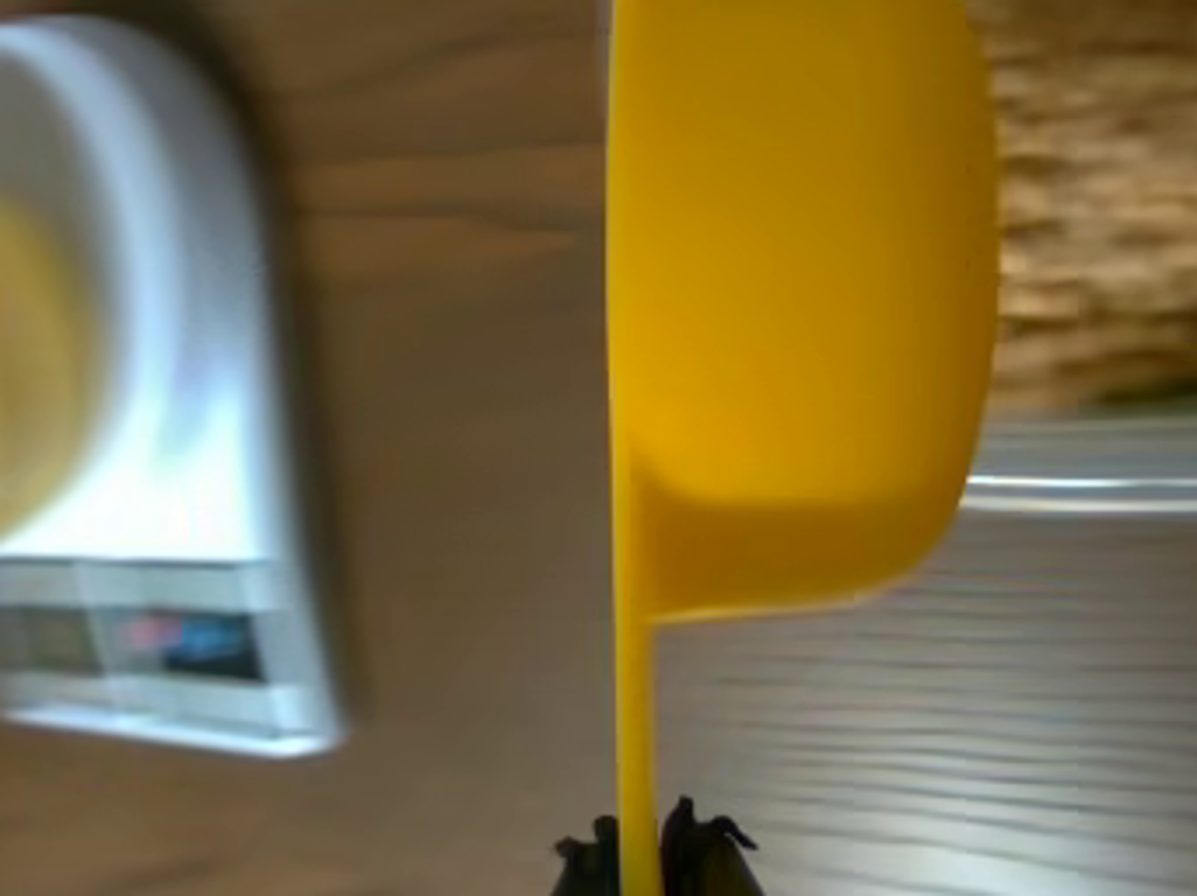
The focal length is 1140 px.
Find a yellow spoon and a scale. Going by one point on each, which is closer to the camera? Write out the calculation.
Yellow spoon: at (796, 82), depth ≈ 9.4 cm
Scale: at (145, 628), depth ≈ 35.1 cm
Compare the depths: 9.4 < 35.1
Closer: yellow spoon
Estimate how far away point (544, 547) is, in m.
0.296
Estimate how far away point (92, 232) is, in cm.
29.8
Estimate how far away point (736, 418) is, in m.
0.093
